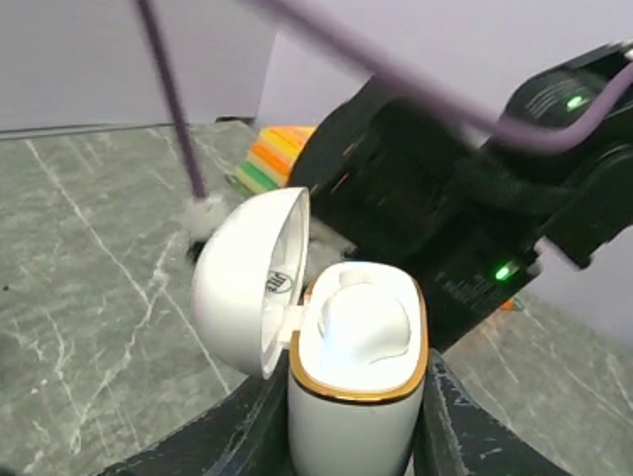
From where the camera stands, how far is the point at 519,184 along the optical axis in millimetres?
255

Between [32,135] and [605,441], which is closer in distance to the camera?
[605,441]

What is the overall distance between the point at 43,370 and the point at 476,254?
0.322 metres

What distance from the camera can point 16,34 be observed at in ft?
2.435

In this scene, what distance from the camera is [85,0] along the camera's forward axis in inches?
30.54

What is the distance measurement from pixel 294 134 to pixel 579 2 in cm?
35.9

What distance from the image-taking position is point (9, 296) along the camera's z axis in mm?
526

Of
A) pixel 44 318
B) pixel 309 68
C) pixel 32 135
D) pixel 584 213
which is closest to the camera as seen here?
pixel 584 213

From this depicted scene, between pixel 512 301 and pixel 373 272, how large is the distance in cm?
65.3

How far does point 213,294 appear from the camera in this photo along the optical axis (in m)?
0.112

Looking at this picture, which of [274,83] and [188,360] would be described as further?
[274,83]

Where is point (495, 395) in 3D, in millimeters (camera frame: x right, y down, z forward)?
(161, 142, 574)

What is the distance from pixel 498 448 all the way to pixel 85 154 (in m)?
0.748

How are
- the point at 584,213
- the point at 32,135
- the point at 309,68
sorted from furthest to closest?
the point at 309,68, the point at 32,135, the point at 584,213

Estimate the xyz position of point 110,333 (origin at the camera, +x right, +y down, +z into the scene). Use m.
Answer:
(-0.156, 0.073, 0.518)

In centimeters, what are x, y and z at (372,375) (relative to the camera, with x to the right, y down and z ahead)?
(0.9, 2.2, 10.3)

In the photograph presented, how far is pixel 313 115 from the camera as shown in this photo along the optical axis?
3.246 feet

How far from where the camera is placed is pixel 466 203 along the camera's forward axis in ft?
0.905

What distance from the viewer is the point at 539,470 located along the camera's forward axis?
7.8 cm

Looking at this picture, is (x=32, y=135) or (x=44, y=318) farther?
(x=32, y=135)

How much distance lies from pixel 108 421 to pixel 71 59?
19.86 inches

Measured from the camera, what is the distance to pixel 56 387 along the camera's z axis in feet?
1.493

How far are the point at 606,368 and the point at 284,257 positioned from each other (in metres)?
0.639
